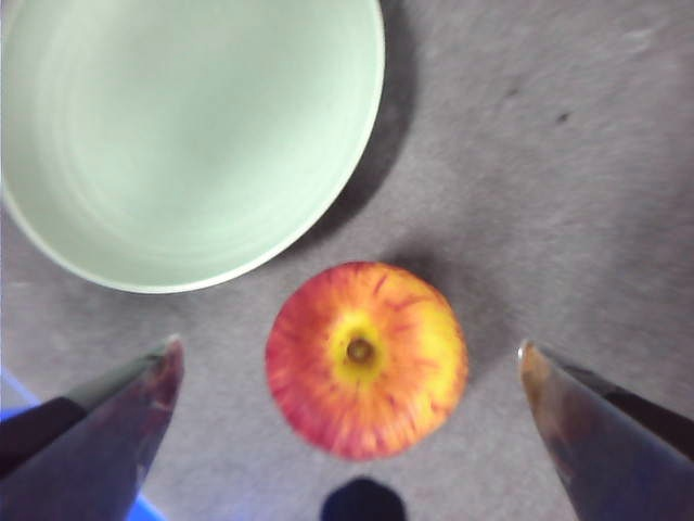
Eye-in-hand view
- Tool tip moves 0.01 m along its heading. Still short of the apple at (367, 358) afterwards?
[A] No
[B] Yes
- [B]
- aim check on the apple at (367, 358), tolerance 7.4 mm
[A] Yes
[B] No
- [B]
